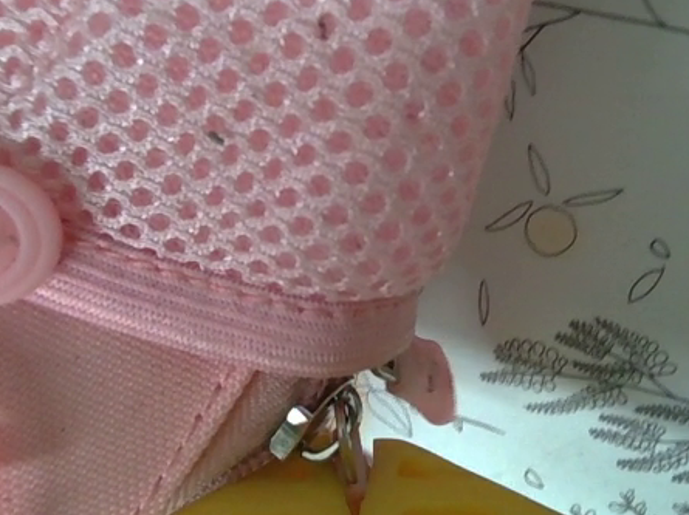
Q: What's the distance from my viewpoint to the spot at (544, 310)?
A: 113 mm
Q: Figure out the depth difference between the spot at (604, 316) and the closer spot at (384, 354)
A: 29 mm
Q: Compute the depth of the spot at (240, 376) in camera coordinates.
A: 74 mm
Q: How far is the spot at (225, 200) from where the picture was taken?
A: 69 mm
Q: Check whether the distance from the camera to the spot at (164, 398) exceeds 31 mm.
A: yes
